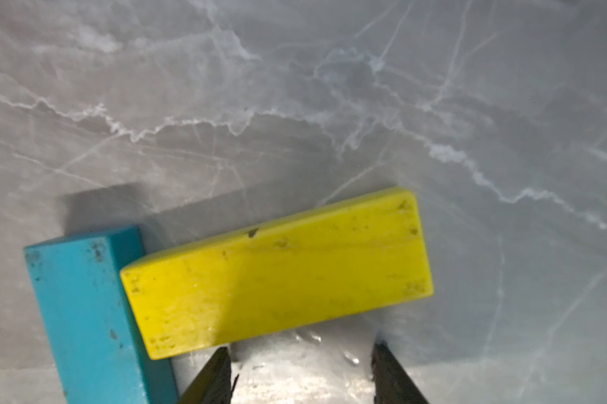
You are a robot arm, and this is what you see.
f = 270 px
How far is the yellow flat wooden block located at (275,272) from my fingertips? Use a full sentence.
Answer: The Euclidean distance from the gripper fingertips to the yellow flat wooden block located at (275,272) is 3.7 centimetres.
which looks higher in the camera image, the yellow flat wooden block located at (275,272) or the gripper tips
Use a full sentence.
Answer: In the camera image, the yellow flat wooden block located at (275,272) appears higher than the gripper tips.
